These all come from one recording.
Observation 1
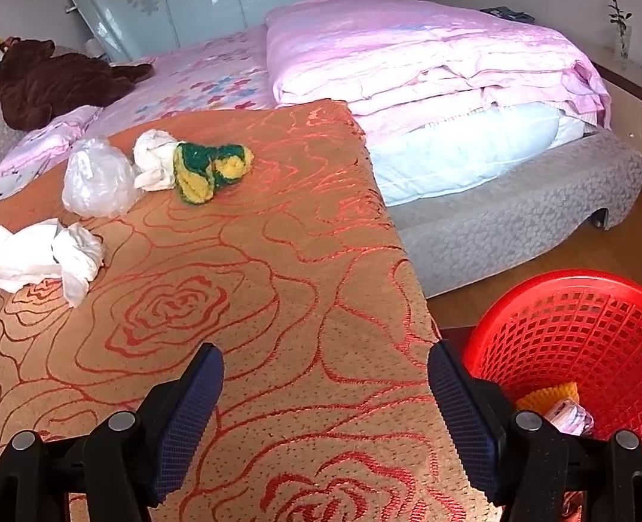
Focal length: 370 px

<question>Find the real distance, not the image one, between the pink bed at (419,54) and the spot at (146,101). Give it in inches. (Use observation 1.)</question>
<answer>approximately 37.6 inches</answer>
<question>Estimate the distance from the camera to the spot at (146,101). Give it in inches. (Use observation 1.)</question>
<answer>approximately 43.7 inches</answer>
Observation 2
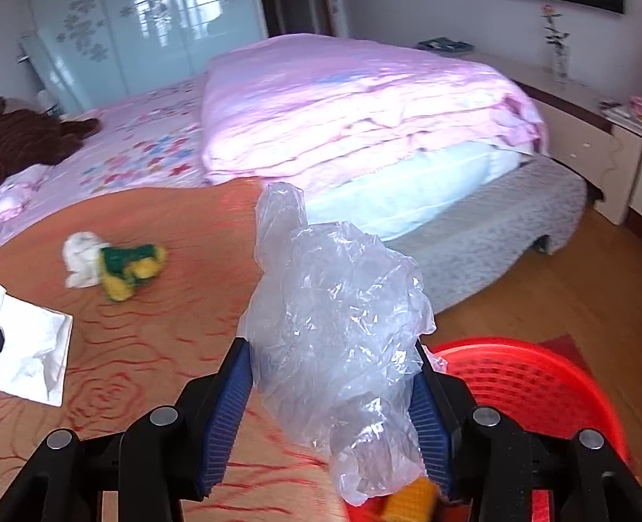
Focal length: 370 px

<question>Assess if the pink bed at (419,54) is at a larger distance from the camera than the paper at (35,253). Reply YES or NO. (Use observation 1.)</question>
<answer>YES</answer>
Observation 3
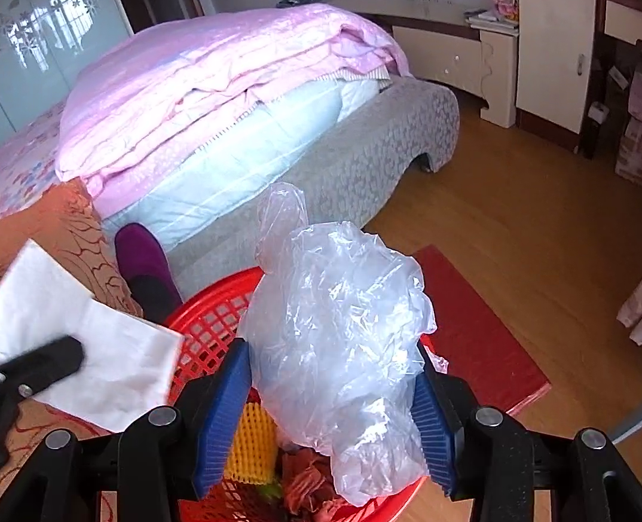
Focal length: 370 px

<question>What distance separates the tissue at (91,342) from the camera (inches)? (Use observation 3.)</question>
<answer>approximately 5.5 inches</answer>
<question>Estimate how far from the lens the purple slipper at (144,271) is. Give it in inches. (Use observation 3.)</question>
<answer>approximately 25.4 inches</answer>
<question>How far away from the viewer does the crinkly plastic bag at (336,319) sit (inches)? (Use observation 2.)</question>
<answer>approximately 3.6 inches</answer>
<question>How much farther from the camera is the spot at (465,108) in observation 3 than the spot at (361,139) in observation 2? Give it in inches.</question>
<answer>25.2 inches</answer>
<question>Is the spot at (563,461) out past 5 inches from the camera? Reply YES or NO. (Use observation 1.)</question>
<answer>NO</answer>
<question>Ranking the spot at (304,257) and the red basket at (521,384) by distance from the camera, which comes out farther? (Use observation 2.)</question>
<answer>the red basket at (521,384)</answer>
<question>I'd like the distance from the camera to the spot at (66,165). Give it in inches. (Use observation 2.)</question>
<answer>approximately 46.7 inches</answer>
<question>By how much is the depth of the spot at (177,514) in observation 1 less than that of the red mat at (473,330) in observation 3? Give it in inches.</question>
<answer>10.6 inches</answer>
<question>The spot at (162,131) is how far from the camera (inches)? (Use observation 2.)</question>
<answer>approximately 45.5 inches</answer>
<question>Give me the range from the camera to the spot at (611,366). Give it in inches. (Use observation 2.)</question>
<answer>approximately 28.3 inches</answer>
